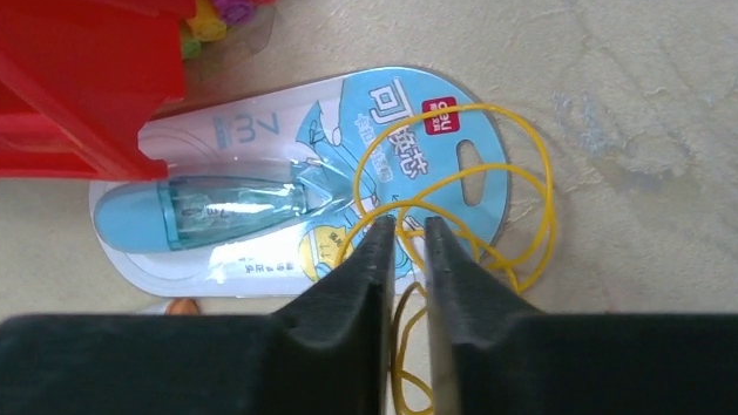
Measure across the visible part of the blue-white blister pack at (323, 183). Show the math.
True size ≈ 15.1 cm
Opposite edges: (98, 238), (500, 141)
Size in pixels = sqrt((500 - 98)^2 + (238 - 141)^2) = 414 px
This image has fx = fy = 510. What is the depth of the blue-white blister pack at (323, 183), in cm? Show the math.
Depth = focal length * true size / size in pixels = 510 * 15.1 / 414 = 18.6 cm
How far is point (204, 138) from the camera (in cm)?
19.3
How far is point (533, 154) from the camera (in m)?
0.170
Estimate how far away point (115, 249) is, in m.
0.189
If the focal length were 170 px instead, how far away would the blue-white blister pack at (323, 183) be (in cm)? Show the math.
Depth = focal length * true size / size in pixels = 170 * 15.1 / 414 = 6.2 cm
